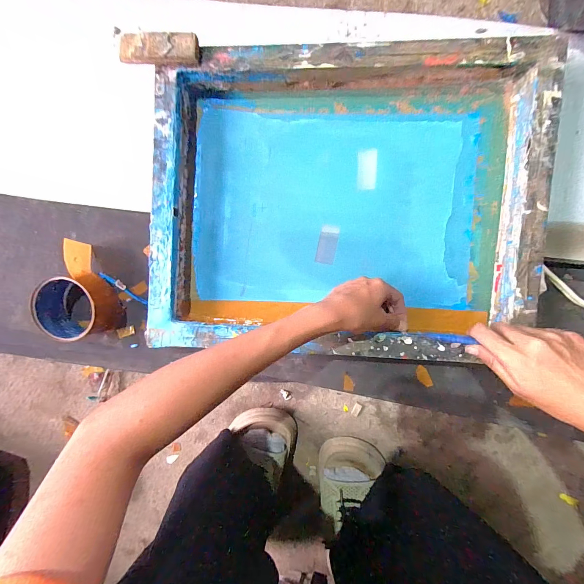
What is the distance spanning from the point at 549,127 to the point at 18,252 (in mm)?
688

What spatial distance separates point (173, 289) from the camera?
36.1 centimetres

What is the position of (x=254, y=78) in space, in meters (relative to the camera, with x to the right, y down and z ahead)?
(-0.045, -0.256, 0.345)

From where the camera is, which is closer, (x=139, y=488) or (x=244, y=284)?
(x=244, y=284)

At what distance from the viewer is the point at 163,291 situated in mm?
355

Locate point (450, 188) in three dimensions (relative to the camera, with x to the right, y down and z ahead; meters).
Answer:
(0.198, -0.129, 0.359)

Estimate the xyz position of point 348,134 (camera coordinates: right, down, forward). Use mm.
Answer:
(72, -200, 366)

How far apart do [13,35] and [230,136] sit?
0.538 m

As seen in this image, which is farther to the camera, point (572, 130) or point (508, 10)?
point (508, 10)

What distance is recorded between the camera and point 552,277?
349mm

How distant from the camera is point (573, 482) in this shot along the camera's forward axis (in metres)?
0.437

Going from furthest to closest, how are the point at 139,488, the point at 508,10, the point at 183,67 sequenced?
1. the point at 139,488
2. the point at 508,10
3. the point at 183,67

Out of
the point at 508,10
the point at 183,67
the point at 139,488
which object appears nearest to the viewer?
the point at 183,67

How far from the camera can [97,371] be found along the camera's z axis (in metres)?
0.492

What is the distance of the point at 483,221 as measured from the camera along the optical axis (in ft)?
1.176

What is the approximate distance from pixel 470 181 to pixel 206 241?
34.4cm

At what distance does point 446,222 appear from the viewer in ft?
1.189

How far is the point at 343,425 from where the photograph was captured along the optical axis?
465 millimetres

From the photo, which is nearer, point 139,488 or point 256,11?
point 256,11

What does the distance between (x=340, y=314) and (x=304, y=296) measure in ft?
0.364

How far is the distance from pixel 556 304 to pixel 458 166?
214 mm

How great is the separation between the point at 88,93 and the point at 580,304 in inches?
38.50

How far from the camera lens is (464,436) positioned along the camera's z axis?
0.450 m
